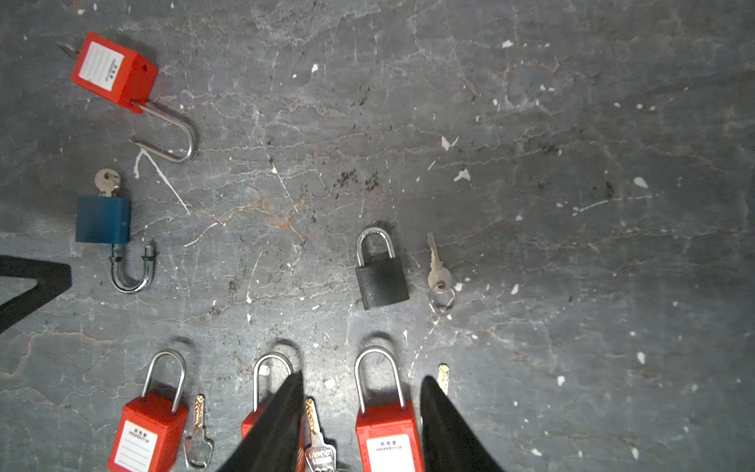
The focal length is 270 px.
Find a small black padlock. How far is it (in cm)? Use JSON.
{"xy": [381, 279], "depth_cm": 18.1}
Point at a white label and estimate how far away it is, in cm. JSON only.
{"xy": [100, 66], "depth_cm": 20.0}
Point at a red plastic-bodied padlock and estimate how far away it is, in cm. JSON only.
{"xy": [153, 418], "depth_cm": 18.8}
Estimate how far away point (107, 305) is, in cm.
21.8
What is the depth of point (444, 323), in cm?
18.5
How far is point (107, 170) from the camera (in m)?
0.216
